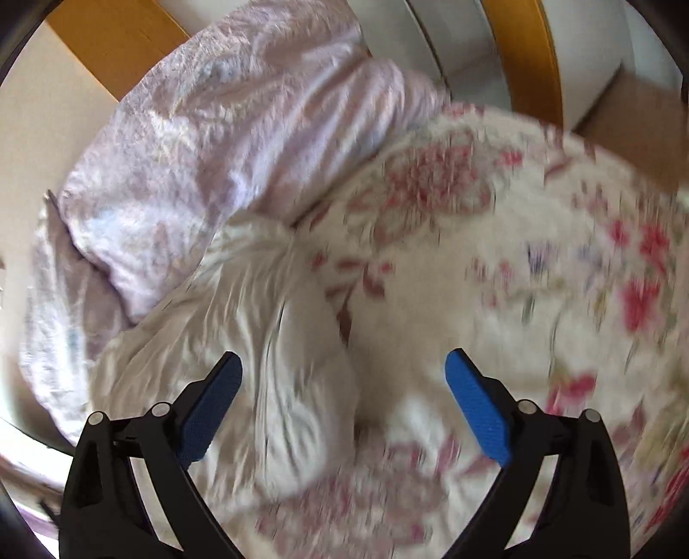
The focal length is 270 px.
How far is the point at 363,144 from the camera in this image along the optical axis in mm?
261

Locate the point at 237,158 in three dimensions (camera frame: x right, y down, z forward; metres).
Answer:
(-0.104, -0.118, 0.225)

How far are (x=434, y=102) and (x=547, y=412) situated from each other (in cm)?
32.2

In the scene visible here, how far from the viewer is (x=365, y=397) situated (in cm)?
13.3

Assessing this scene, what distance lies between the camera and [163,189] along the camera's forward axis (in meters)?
0.216

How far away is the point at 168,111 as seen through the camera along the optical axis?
0.181 m

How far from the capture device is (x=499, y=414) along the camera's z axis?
64mm

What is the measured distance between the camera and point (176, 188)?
0.223 metres

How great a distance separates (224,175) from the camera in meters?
0.230

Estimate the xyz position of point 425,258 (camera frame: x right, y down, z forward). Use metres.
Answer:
(0.051, -0.014, 0.159)

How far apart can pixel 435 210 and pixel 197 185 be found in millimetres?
228

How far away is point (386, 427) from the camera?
119mm

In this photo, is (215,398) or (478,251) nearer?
(215,398)

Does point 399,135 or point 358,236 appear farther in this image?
point 399,135

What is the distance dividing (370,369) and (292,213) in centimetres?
17.9

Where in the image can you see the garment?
[258, 336]

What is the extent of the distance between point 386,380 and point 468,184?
0.147 meters
